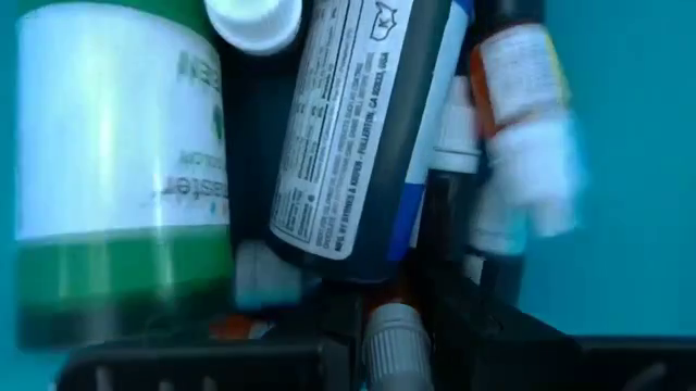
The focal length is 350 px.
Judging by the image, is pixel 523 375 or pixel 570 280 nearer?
pixel 523 375

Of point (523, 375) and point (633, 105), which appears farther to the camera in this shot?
point (633, 105)

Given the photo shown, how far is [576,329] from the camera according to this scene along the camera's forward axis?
125mm

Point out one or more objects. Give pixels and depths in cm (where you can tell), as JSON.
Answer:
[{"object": "large green-and-white bottle", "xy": [120, 163]}, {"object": "orange label", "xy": [522, 74], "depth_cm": 7.3}, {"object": "dark labelled bottle", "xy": [348, 130], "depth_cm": 7.0}, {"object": "cap", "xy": [396, 332], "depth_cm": 7.2}]

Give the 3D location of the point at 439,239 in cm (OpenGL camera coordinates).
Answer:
(2.2, -1.0, -8.8)

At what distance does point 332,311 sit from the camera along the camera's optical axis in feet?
0.22

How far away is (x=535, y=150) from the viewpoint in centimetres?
7.4

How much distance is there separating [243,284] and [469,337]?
0.05 m

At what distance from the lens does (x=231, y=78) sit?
0.09 m

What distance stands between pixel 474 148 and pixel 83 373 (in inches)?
3.14

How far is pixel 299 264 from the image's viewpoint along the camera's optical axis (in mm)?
75

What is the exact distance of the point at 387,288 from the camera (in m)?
0.08

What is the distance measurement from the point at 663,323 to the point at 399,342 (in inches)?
4.84

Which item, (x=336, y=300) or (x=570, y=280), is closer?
(x=336, y=300)

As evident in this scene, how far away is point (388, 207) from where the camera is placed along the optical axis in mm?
72

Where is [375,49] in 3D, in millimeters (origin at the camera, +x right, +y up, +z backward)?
(5, 29, -67)

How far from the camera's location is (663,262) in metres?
0.12

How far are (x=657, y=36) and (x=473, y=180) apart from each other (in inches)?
3.14
